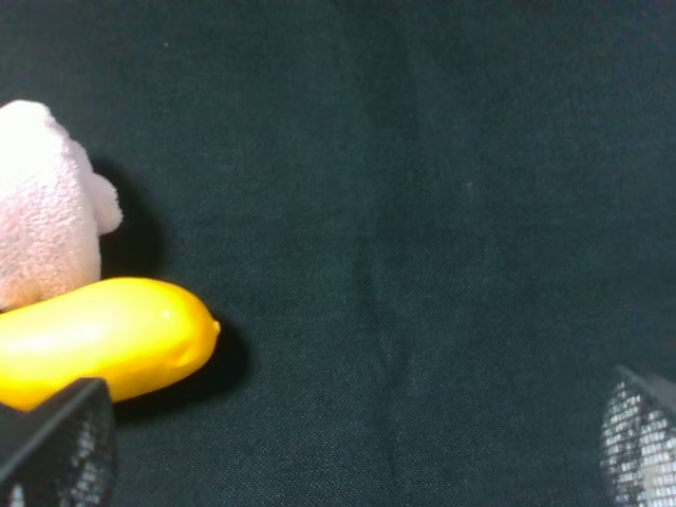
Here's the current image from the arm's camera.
Looking at the surface at (158,193) and the yellow mango @ (99,338), the camera sits closer to the yellow mango @ (99,338).
From where the picture was taken, the surface at (326,283) is about 0.391 metres away.
The actual distance between the surface at (326,283) and the yellow mango @ (99,338) is close to 0.136 metres.
The distance between the lens and the surface at (211,250) is 0.394 metres.
Taking depth into account, the surface at (249,76) and the surface at (211,250) are 0.135 metres apart.
The photo places the surface at (456,190) at a depth of 0.429 metres.
Relative to the camera, the surface at (14,51) sits at a depth of 0.439 metres.
